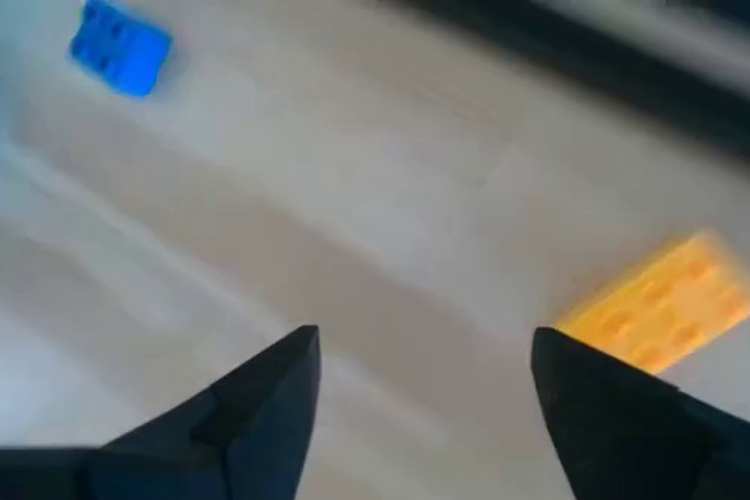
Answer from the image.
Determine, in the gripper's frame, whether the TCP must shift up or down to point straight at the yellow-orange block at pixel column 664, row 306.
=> down
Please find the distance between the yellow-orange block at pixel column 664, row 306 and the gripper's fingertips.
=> about 11.8 centimetres
